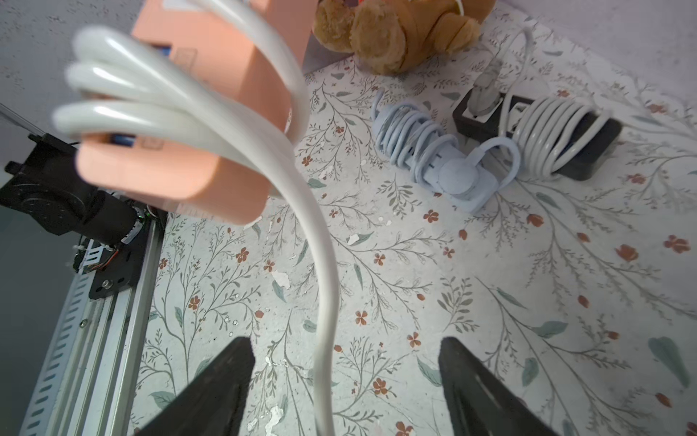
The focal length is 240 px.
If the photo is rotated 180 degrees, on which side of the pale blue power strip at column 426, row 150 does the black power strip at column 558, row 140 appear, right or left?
left
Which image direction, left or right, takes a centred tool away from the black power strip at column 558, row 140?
left
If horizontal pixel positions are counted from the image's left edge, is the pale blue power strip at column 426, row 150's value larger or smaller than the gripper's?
larger
